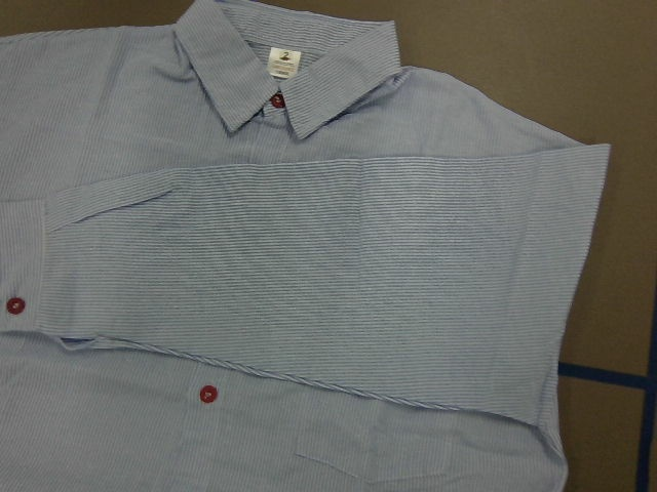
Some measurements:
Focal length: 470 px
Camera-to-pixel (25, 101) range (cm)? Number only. 38.9
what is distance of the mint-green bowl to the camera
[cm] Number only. Not visible
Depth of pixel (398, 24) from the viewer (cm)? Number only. 40.4
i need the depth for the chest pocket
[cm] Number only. 34.6
